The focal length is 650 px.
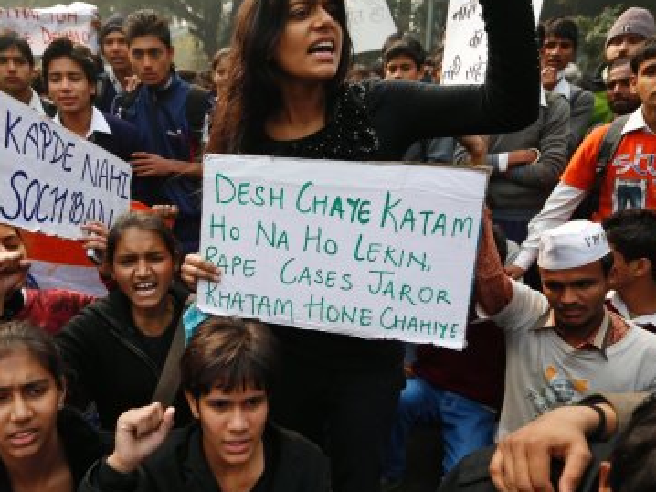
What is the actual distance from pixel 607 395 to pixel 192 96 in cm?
336

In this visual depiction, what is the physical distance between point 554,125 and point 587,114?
2.17 ft

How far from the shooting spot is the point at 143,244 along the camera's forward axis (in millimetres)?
2476

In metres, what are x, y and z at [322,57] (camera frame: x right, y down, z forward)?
(-0.02, -0.53, 1.84)

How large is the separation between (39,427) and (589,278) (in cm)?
201

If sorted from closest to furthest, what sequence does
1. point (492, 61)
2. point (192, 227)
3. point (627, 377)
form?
1. point (492, 61)
2. point (627, 377)
3. point (192, 227)

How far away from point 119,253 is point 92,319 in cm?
28

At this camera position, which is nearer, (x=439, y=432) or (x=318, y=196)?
(x=318, y=196)

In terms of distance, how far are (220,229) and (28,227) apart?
41.4 inches

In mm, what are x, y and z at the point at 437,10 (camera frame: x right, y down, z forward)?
(2259, -4944, 13892)

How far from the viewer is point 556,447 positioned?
1.19 m

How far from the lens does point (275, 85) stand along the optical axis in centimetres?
198

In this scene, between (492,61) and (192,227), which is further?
(192,227)

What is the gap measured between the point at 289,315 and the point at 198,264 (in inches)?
13.0

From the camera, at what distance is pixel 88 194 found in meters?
2.85

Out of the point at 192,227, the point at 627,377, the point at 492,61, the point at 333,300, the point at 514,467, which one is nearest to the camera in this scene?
the point at 514,467

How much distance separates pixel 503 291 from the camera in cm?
256

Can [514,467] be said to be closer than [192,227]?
Yes

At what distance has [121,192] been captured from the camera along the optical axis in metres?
3.02

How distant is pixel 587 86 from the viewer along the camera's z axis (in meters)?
6.83

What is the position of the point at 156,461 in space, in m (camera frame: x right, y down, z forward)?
(-0.52, 0.66, 1.94)

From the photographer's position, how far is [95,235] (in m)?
2.81

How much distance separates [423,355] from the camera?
354cm
